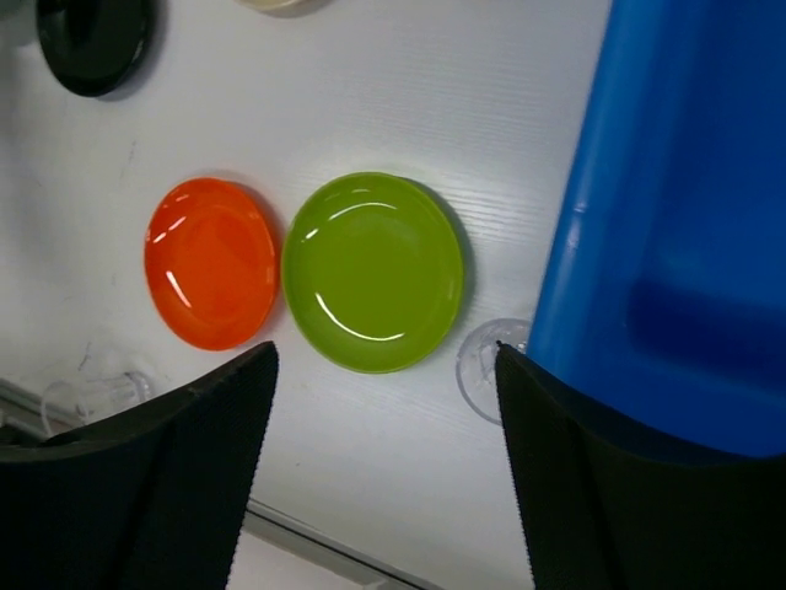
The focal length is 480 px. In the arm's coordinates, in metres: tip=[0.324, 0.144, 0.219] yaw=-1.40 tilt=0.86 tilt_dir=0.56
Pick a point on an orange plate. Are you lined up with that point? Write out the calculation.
Orange plate: at (211, 261)
Where the gripper would land, going straight down: (515, 294)
Error right in the picture: about -0.266 m
Error up in the picture: about 0.019 m
Picture right, in the arm's axes = (cos(yaw), sin(yaw)) = (cos(-1.40), sin(-1.40)) = (0.170, -0.985)
Picture up, in the arm's axes = (-sin(yaw), cos(yaw)) = (0.985, 0.170)
Move = error right * picture right + error up * picture up = -0.266 * (0.170, -0.985) + 0.019 * (0.985, 0.170) = (-0.027, 0.265) m
Goal = tip + move = (0.324, 0.144) + (-0.027, 0.265) = (0.297, 0.409) m
Length of the move = sqrt((-0.027)^2 + 0.265^2) = 0.266 m
Lined up (within 0.02 m)? 0.266 >= 0.02, so no
